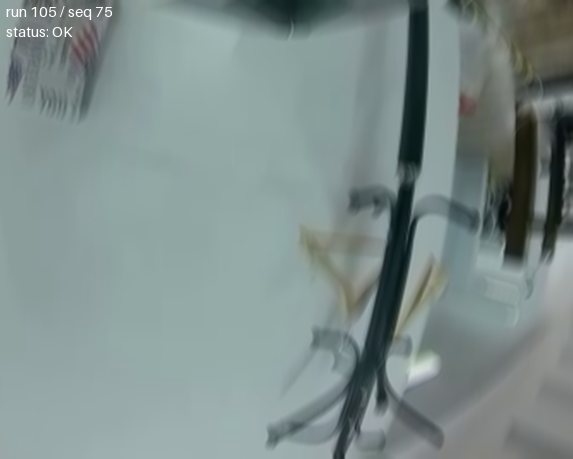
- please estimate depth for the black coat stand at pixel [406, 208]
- 462 millimeters.
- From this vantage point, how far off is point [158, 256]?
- 523 millimeters.
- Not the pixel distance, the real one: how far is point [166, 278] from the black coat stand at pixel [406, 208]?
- 504 millimeters.
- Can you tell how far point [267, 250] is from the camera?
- 621 millimeters.
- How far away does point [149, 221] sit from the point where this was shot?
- 500 millimeters.
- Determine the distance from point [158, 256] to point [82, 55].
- 408 millimeters.
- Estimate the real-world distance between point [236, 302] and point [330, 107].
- 535 millimeters.
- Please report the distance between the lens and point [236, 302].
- 618 millimeters.
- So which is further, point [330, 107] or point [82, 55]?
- Point [330, 107].
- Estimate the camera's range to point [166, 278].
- 540 millimeters.
